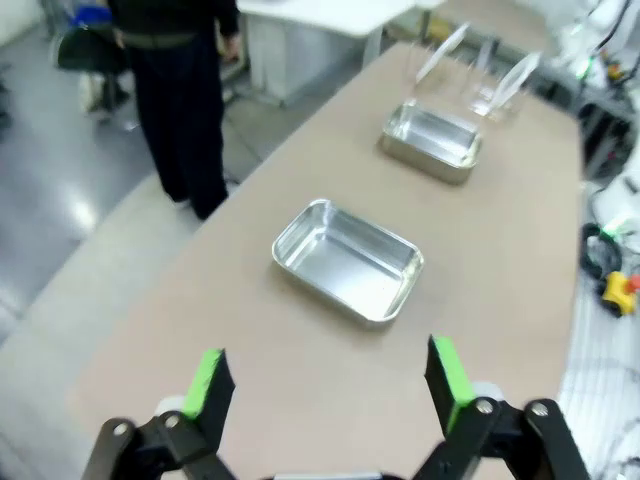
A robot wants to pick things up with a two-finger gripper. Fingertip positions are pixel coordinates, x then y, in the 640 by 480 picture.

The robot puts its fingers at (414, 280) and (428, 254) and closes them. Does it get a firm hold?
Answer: No

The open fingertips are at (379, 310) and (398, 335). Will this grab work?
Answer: Yes

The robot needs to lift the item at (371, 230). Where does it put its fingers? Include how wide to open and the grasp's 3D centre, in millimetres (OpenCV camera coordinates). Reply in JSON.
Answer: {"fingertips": [[322, 317], [341, 292]], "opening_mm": 47, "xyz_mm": [16, 79, 480]}

